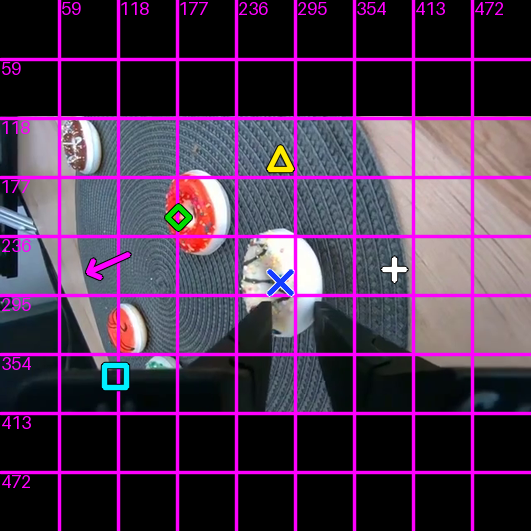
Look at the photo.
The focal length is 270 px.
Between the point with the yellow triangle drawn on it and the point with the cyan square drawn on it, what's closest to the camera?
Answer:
point with the cyan square drawn on it
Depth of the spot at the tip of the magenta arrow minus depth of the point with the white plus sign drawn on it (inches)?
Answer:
8.6
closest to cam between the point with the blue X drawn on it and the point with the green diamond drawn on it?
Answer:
point with the blue X drawn on it
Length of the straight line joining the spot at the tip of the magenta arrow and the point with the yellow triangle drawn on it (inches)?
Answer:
12.0
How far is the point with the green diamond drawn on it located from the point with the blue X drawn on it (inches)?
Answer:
3.2
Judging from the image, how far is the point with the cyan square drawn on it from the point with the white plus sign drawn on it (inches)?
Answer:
3.9
